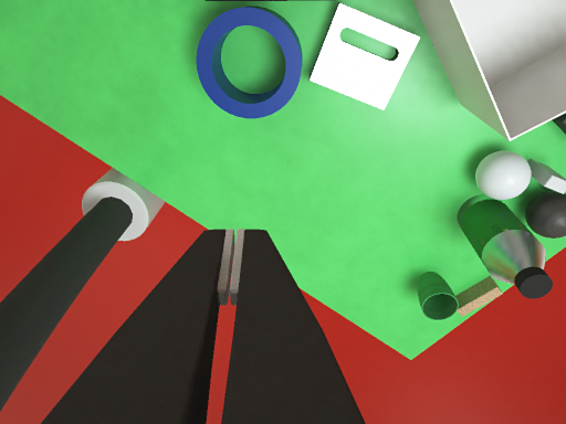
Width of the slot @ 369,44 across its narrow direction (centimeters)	1.5
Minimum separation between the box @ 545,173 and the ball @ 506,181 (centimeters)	0.7
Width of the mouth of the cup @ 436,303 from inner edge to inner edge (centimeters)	4.4
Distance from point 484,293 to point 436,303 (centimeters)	6.5
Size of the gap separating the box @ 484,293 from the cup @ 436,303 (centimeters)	2.5
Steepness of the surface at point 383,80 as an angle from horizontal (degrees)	0
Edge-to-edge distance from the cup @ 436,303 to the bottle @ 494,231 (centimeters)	6.6
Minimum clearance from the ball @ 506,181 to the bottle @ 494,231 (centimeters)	0.9
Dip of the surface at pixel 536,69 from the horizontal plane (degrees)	89
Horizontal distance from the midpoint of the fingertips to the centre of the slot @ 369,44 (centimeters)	8.0
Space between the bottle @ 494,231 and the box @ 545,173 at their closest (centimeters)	4.4
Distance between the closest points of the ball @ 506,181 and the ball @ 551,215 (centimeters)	3.0
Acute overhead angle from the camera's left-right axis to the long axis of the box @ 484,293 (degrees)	44
